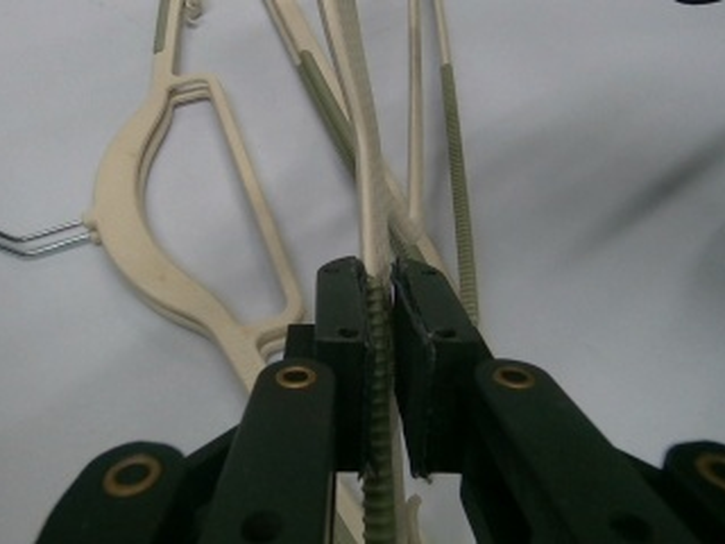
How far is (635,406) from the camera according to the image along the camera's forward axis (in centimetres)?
18.4

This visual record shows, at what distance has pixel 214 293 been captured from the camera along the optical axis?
0.196m

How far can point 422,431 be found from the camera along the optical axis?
81mm

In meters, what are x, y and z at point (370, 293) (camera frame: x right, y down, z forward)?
(0.002, 0.005, 0.110)

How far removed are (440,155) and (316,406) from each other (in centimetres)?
19.8

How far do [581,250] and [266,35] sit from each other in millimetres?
211

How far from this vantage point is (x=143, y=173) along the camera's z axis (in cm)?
22.5

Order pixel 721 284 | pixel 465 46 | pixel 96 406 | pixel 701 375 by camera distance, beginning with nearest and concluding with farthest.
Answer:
pixel 96 406 → pixel 701 375 → pixel 721 284 → pixel 465 46

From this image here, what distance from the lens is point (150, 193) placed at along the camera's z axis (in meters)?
0.220

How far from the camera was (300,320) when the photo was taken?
192mm

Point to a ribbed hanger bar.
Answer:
(374,341)

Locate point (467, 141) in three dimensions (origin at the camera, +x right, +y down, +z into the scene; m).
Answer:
(0.052, -0.065, 0.250)

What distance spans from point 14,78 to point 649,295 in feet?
1.090

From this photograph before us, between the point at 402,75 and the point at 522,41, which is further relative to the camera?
the point at 522,41

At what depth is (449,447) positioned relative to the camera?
80 millimetres

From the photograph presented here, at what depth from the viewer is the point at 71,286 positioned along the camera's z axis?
0.193 meters

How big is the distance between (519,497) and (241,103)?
241mm

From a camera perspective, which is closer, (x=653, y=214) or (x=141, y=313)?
(x=141, y=313)
